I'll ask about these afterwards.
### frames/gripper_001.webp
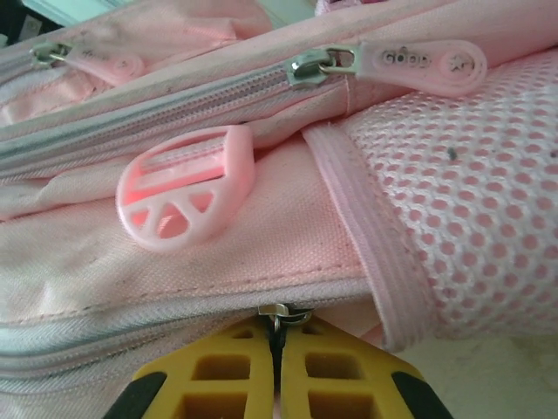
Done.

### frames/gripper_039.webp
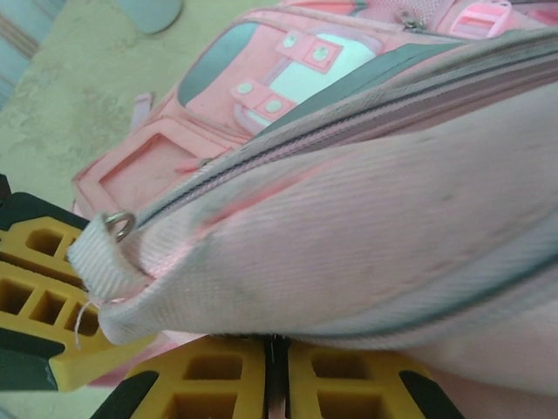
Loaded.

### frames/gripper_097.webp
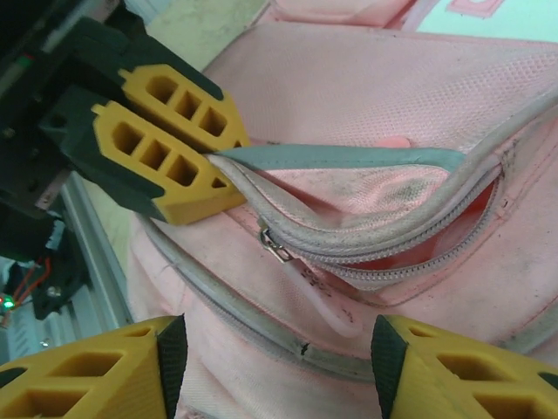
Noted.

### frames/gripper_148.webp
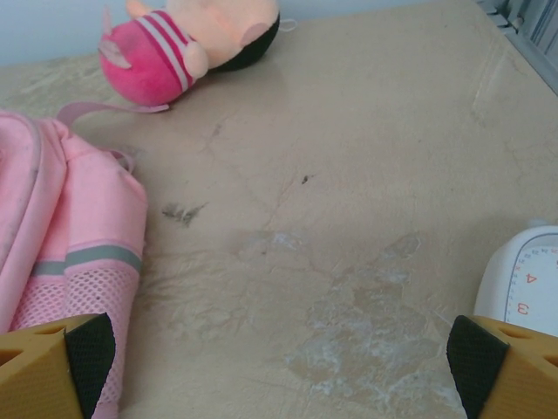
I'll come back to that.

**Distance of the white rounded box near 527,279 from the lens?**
approximately 17.6 cm

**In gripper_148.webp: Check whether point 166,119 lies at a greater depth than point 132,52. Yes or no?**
yes

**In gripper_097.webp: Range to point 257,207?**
approximately 11.5 cm

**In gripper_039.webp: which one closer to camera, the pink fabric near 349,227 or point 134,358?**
the pink fabric near 349,227

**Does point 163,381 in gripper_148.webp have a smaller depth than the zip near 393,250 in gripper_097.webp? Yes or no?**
no

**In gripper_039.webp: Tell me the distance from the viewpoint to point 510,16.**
approximately 23.8 cm

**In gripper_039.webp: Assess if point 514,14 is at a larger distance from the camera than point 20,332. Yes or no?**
yes

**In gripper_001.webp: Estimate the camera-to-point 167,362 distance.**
approximately 6.6 cm

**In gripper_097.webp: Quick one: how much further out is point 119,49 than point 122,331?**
approximately 4.7 cm

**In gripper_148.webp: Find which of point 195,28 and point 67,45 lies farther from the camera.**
point 67,45

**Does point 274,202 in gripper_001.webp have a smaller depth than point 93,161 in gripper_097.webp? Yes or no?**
yes

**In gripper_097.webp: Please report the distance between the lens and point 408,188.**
approximately 11.1 cm

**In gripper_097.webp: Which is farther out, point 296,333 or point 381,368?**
point 296,333

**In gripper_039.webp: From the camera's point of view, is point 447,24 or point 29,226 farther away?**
point 447,24

